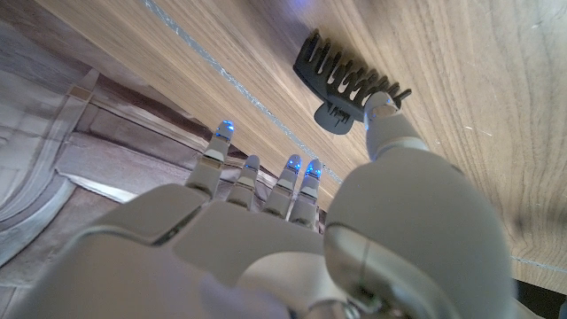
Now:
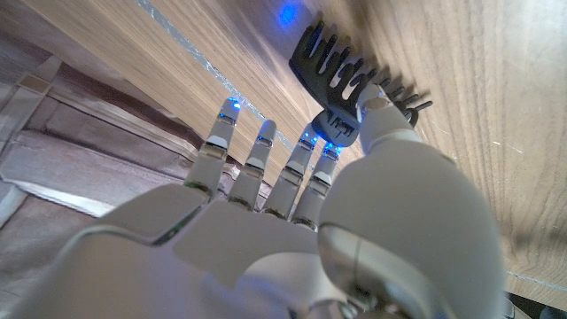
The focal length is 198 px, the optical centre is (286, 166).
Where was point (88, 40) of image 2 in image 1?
[120, 53]
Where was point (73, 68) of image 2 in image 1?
[109, 78]
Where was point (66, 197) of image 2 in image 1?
[106, 188]
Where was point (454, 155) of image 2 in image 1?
[438, 141]
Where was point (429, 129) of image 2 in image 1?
[412, 118]
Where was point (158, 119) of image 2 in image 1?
[178, 119]
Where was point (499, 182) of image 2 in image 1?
[480, 163]
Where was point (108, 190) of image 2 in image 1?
[138, 182]
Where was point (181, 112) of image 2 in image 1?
[198, 112]
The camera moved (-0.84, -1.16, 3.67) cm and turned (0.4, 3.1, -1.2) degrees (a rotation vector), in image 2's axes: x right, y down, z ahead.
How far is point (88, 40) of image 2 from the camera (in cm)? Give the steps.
Match in image 1: (120, 53)
Lens distortion: small, but non-square pixels can throw off triangulation
Depth by eye: about 31.1 cm
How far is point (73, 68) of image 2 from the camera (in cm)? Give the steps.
Match in image 1: (109, 78)
Lens distortion: small, but non-square pixels can throw off triangulation
Depth by eye: about 33.1 cm
